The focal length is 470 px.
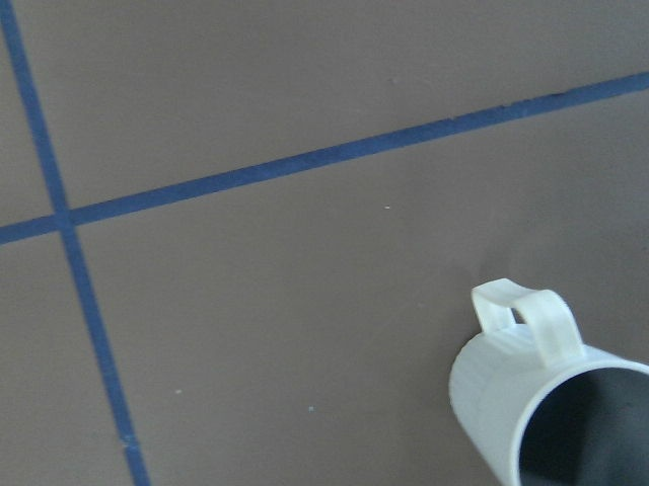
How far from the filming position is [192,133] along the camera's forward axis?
27.5cm

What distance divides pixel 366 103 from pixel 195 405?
205 millimetres

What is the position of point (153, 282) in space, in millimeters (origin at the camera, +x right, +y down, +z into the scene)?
(-101, 22, 278)

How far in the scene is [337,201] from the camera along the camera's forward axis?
0.909 feet

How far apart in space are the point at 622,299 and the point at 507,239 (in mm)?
78

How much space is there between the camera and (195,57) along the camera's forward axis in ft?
0.898

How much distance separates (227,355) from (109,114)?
6.19 inches

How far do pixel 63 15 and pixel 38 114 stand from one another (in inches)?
2.34

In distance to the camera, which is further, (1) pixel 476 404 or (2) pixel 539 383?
(1) pixel 476 404

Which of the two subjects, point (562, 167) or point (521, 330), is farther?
point (562, 167)

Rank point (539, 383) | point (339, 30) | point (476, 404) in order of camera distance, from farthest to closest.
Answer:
1. point (339, 30)
2. point (476, 404)
3. point (539, 383)

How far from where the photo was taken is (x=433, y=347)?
0.280 m

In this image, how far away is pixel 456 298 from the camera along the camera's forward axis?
279 mm

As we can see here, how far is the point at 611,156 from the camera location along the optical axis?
0.909ft

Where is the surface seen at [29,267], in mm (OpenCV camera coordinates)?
(-174, 13, 277)

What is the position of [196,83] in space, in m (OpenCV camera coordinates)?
(-0.075, -0.095, 0.274)

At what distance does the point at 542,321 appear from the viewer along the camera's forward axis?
0.211 m

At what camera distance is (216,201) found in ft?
0.908

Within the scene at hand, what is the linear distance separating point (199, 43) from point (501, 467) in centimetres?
27.5

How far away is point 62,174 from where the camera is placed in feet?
0.903

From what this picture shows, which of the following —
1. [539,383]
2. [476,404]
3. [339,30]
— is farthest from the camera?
[339,30]

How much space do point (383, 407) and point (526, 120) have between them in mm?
189

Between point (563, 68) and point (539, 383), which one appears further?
point (563, 68)
